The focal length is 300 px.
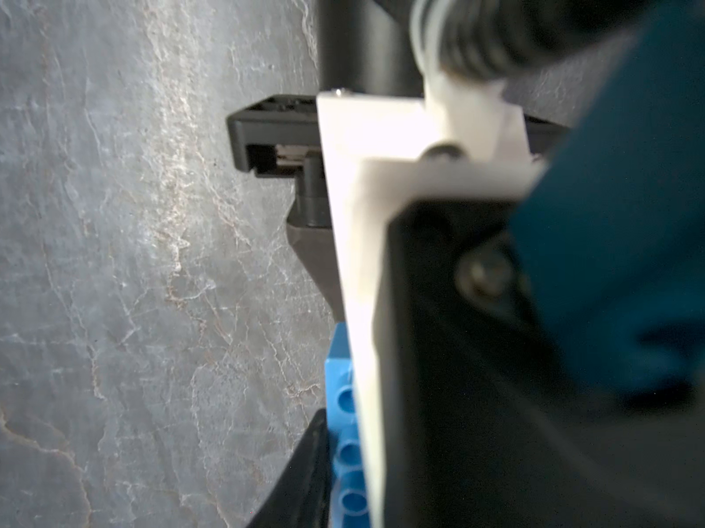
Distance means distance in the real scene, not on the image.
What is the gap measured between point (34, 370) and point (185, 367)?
8.4 centimetres

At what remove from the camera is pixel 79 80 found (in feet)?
0.476

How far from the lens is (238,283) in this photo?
0.174m

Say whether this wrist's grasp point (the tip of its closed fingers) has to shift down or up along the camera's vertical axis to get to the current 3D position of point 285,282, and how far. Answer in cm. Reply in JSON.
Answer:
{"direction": "up", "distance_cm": 3.9}

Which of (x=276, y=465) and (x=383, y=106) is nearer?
(x=383, y=106)

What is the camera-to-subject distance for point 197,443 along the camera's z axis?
0.209 m

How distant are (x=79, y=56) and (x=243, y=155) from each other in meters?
0.127

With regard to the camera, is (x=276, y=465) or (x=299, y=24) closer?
(x=299, y=24)

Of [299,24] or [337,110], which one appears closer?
[337,110]

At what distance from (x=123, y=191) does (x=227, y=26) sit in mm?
91

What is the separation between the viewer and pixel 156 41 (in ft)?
0.457

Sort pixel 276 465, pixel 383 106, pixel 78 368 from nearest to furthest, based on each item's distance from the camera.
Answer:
1. pixel 383 106
2. pixel 78 368
3. pixel 276 465

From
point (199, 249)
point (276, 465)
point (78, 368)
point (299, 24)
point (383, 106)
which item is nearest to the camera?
point (383, 106)

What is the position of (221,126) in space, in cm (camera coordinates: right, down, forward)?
(-6.3, -6.3, 14.9)

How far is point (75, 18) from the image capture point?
138 mm

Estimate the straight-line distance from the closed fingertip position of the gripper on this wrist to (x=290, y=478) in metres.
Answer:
0.039

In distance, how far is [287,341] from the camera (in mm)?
185

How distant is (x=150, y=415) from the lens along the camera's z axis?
20.2cm

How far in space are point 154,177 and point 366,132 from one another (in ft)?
0.458

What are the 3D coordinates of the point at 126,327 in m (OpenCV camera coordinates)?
(-0.128, 0.034, 0.183)

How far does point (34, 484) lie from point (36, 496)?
1.0 cm

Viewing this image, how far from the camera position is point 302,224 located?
0.284ft

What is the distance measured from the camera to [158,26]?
0.137 m

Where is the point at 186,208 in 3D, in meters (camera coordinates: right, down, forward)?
(-0.085, -0.027, 0.162)

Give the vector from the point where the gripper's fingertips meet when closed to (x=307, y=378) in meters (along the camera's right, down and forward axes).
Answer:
(-0.037, 0.019, 0.097)

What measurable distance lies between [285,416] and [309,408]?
0.017 m

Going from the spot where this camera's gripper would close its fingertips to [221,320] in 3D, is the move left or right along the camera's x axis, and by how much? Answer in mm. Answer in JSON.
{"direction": "left", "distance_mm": 85}
